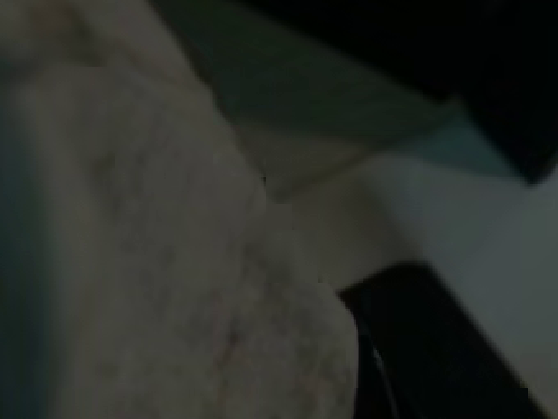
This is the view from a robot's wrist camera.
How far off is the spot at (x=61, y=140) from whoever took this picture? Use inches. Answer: around 2.6 inches
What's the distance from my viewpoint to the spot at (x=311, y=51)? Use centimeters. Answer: around 80.0 centimeters
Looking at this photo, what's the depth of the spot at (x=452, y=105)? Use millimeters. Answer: around 791 millimeters
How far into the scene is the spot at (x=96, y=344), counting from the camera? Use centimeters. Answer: around 6.7 centimeters
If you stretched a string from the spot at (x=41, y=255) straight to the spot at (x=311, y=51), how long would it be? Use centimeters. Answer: around 76.3 centimeters
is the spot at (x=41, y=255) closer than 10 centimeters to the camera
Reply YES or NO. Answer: YES
